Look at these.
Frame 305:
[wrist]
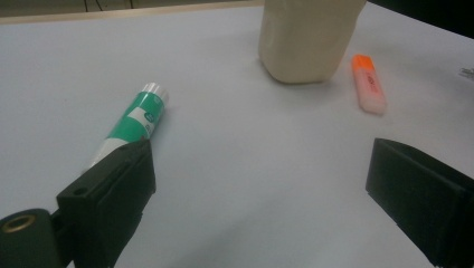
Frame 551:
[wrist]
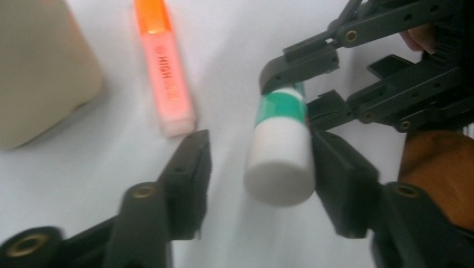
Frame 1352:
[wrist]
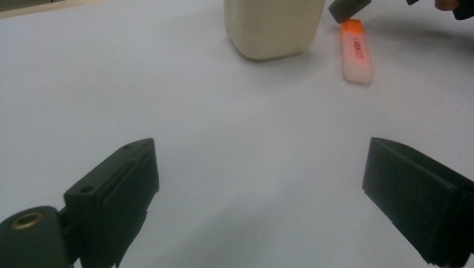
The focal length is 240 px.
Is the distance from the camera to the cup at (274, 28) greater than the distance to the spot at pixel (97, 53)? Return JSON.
{"value": false}
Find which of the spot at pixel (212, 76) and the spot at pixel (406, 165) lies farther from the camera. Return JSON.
{"value": "spot at pixel (212, 76)"}
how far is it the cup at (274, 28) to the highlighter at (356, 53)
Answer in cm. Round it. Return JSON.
{"value_cm": 9}
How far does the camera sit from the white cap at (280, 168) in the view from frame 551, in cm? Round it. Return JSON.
{"value_cm": 8}
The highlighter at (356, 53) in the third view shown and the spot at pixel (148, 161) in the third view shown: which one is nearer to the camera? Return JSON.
{"value": "spot at pixel (148, 161) in the third view shown"}
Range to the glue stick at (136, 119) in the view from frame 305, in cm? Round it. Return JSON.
{"value_cm": 18}
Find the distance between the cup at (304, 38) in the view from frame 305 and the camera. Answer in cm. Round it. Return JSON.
{"value_cm": 23}
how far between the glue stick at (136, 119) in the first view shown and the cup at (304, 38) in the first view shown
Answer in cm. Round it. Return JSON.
{"value_cm": 17}
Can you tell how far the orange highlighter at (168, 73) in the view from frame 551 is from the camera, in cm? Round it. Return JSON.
{"value_cm": 17}
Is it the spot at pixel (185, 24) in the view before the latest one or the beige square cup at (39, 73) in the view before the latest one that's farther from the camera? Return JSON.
{"value": "spot at pixel (185, 24) in the view before the latest one"}
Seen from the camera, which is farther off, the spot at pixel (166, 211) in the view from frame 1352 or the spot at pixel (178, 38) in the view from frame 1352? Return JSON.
{"value": "spot at pixel (178, 38) in the view from frame 1352"}
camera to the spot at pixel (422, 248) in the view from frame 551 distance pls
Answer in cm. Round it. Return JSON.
{"value_cm": 5}
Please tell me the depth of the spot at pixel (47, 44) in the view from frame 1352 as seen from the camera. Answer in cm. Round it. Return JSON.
{"value_cm": 26}
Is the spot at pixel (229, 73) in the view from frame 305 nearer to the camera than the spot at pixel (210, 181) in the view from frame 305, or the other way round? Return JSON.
{"value": "spot at pixel (210, 181) in the view from frame 305"}
